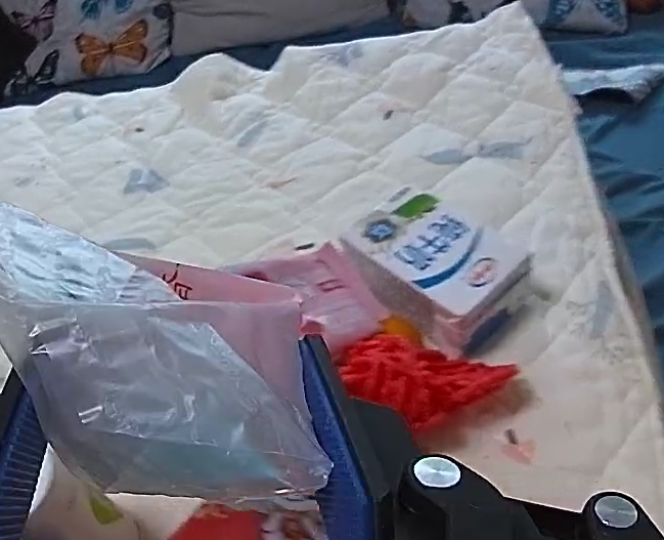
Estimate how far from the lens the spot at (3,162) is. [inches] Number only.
25.1
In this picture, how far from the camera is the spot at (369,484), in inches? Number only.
3.3
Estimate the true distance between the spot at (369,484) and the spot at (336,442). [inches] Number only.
0.6
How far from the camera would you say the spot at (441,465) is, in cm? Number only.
8.5
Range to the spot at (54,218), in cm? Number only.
53.9
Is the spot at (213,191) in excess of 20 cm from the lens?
yes
